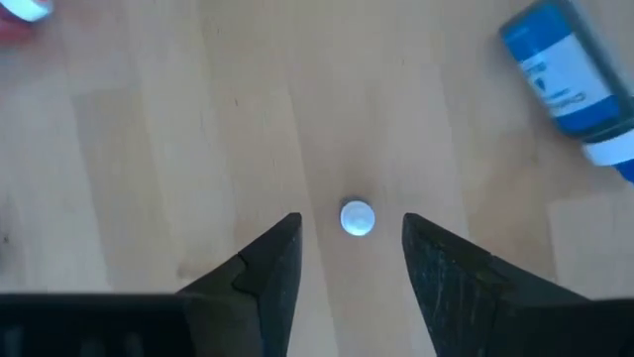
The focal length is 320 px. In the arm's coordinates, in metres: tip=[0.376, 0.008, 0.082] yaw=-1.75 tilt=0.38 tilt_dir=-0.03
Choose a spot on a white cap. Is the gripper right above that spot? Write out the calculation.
White cap: pixel (356, 217)
Going straight down, the gripper lands at: (342, 216)
Gap right in the picture ≈ 0.007 m
Gap up in the picture ≈ -0.001 m
Picture right, in the arm's axes = (cos(yaw), sin(yaw)) = (cos(-1.75), sin(-1.75)) = (-0.178, -0.984)
Picture up, in the arm's axes = (-sin(yaw), cos(yaw)) = (0.984, -0.178)
Move = gap right · picture right + gap up · picture up = 0.007 · (-0.178, -0.984) + (-0.001) · (0.984, -0.178) = (-0.002, -0.007) m
New position = tip + move = (0.376, 0.008) + (-0.002, -0.007) = (0.374, 0.001) m
Length of the move = √((-0.002)² + (-0.007)²) = 0.007 m
Lined up (within 0.02 m)? 0.007 < 0.02, so yes
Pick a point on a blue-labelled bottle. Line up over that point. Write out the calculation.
Blue-labelled bottle: pixel (569, 74)
Going straight down, the gripper lands at: (342, 216)
Gap right in the picture ≈ 0.115 m
Gap up in the picture ≈ 0.073 m
Picture right, in the arm's axes = (cos(yaw), sin(yaw)) = (cos(-1.75), sin(-1.75)) = (-0.178, -0.984)
Picture up, in the arm's axes = (-sin(yaw), cos(yaw)) = (0.984, -0.178)
Move = gap right · picture right + gap up · picture up = 0.115 · (-0.178, -0.984) + 0.073 · (0.984, -0.178) = (0.051, -0.126) m
New position = tip + move = (0.376, 0.008) + (0.051, -0.126) = (0.427, -0.118) m
Length of the move = √(0.051² + (-0.126)²) = 0.136 m
Lined up already (within 0.02 m)? 0.136 ≥ 0.02, so no
